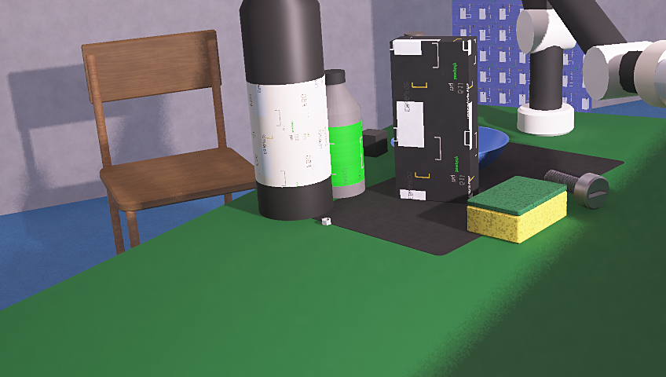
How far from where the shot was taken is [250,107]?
3.052ft

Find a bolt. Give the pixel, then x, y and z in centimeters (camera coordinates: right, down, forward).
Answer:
(583, 188), at (26.9, 0.0, 90.5)

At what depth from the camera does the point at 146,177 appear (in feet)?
8.308

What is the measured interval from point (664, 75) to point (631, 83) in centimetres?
8.3

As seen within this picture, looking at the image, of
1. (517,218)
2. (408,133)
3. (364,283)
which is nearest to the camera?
(364,283)

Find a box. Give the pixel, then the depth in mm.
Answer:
[435, 117], 943 mm

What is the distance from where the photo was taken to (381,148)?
1.173m

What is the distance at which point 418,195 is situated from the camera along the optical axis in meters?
0.982

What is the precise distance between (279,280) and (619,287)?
308mm

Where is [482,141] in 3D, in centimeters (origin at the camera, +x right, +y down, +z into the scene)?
(20.0, -6.2, 112.1)

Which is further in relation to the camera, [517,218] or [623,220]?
[623,220]

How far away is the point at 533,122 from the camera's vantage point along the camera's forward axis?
3.966 feet

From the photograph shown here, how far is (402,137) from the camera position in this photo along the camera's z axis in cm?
96.7

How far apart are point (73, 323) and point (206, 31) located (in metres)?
2.046

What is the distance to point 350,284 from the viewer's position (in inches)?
30.55

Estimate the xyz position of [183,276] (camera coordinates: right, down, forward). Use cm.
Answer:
(-14.6, 8.5, 82.0)

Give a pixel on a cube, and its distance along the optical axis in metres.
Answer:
(375, 142), 1.159 metres

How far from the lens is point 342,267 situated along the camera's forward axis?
81.5 cm

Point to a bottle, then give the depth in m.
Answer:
(344, 137), 0.987 m

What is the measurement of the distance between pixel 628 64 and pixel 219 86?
194.8 cm

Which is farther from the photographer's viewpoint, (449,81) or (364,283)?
(449,81)
